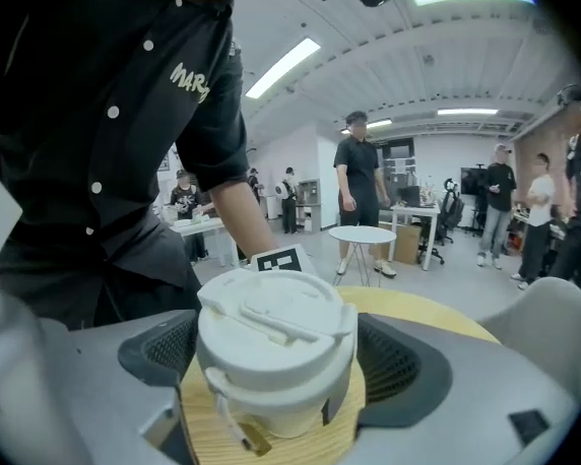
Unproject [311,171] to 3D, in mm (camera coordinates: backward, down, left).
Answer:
(-3816, -1568, -546)

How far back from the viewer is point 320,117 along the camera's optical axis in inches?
132.29

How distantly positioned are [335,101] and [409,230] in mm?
2854

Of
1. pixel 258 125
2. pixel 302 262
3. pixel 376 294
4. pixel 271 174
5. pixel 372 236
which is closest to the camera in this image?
pixel 302 262

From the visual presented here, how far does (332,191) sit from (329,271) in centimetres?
272.8

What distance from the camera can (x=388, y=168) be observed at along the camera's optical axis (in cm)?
446.3

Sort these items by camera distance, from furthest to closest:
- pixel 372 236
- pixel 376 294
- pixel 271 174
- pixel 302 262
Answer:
pixel 271 174, pixel 372 236, pixel 376 294, pixel 302 262

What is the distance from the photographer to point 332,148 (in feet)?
12.753

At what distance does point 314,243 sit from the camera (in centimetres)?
306.0

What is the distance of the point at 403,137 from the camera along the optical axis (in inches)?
146.91

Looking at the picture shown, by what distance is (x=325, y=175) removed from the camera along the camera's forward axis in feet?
12.502

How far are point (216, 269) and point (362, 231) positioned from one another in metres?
2.037

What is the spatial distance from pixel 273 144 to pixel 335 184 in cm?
226.5

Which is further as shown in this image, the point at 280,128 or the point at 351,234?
the point at 280,128

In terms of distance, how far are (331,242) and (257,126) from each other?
342.7cm

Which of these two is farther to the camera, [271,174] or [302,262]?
[271,174]

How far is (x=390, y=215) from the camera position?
4.727 m

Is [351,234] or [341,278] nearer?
[351,234]

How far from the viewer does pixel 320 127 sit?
3.502 meters

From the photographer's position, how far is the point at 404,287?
1.440m

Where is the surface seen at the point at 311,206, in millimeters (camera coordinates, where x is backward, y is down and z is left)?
(-3809, -642, -520)

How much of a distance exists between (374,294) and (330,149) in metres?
4.298

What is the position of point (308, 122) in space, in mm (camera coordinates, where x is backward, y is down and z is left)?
(-3485, -2798, -500)
